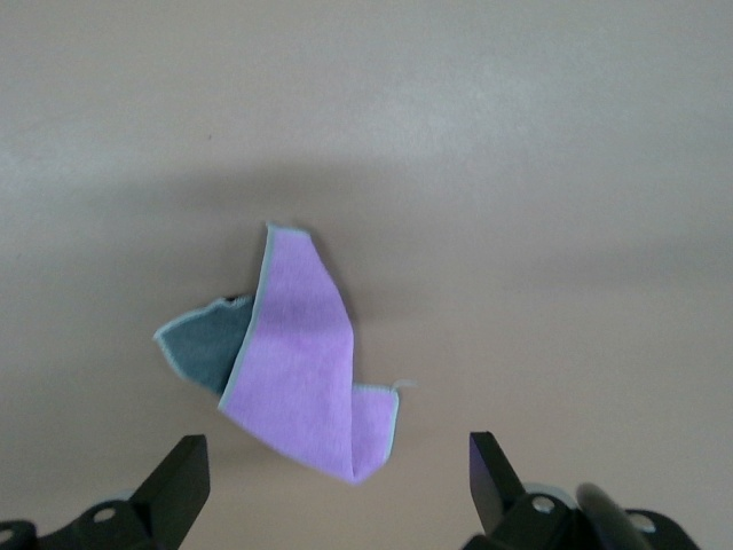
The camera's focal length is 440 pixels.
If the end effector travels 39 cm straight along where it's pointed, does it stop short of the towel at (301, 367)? Nope
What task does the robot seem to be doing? Picking up or handling a cloth
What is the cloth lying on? The cloth is lying on a plain beige surface.
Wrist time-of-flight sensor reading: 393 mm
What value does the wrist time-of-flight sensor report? 393 mm
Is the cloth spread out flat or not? No, it is folded over on itself unevenly.
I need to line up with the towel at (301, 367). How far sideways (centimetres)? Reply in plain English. Measured left/right from the fingertips, the towel at (301, 367) sits 4.6 cm left.
